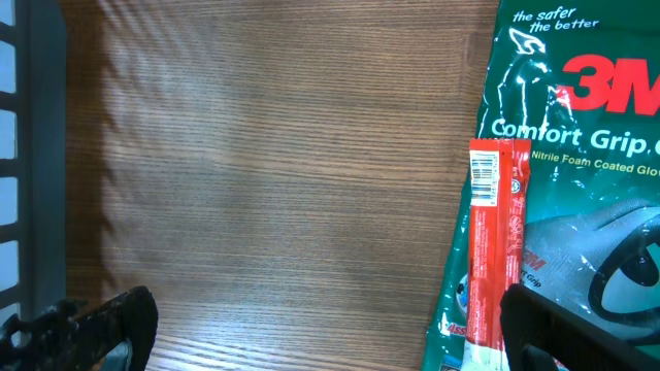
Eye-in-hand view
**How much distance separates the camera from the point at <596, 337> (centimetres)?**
approximately 6.6 centimetres

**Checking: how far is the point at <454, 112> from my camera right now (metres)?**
approximately 0.211 metres

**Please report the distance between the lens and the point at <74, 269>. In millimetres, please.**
approximately 241 millimetres

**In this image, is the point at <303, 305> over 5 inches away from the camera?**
yes

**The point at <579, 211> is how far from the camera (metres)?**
approximately 0.183 metres

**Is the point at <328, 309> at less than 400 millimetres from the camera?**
yes

